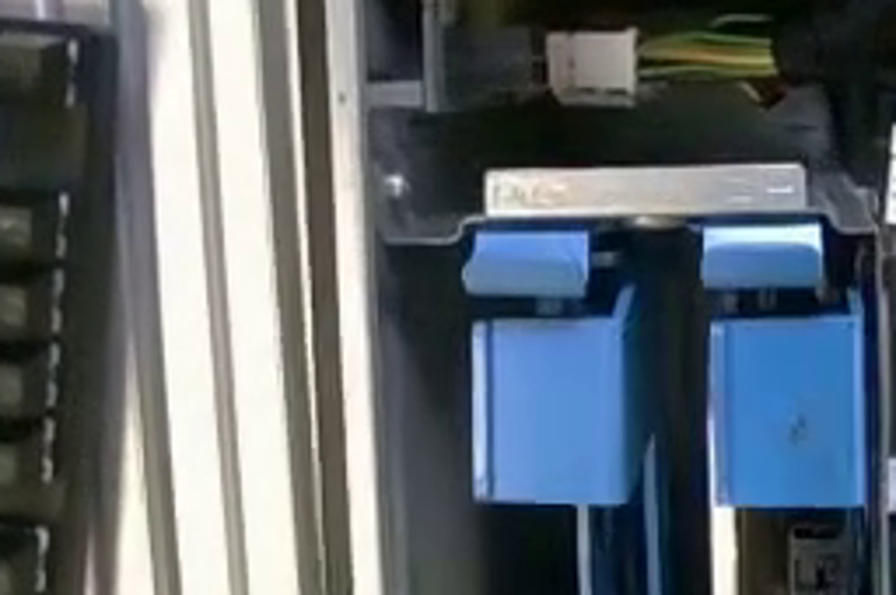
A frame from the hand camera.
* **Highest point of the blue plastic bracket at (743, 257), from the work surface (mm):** 158
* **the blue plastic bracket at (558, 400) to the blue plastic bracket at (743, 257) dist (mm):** 33
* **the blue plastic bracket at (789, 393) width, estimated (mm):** 21
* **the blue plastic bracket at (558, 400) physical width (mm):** 23
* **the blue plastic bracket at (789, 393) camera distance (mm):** 186
